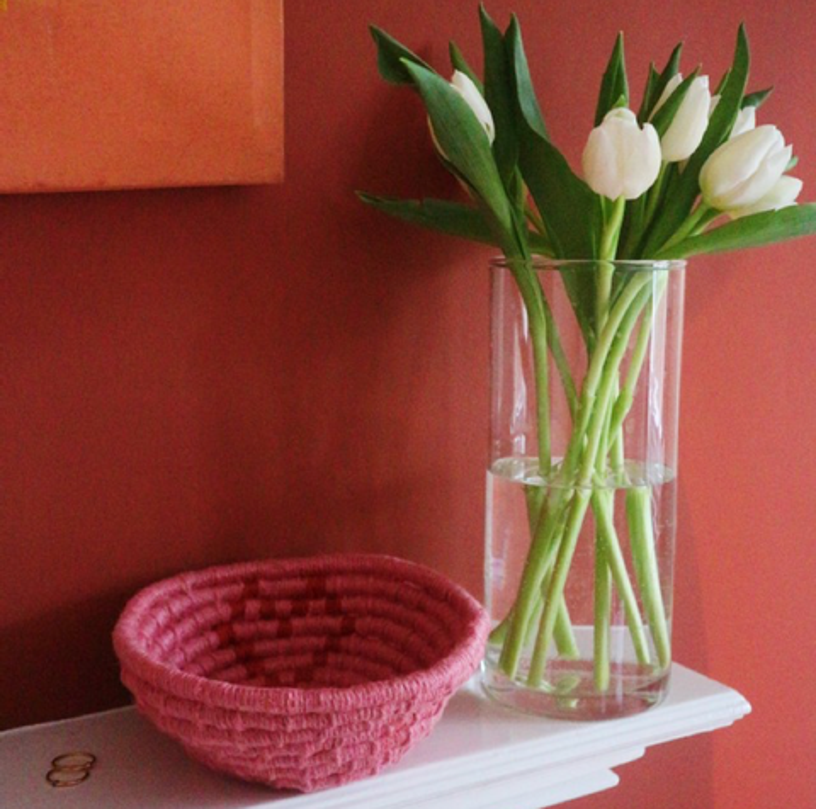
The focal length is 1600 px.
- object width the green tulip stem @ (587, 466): 0.3 inches
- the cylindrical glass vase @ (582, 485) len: 9.9 inches
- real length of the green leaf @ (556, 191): 6.9 inches
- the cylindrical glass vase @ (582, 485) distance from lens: 34.3 inches
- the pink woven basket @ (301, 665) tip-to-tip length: 7.6 inches
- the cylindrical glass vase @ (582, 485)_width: 4.0 inches
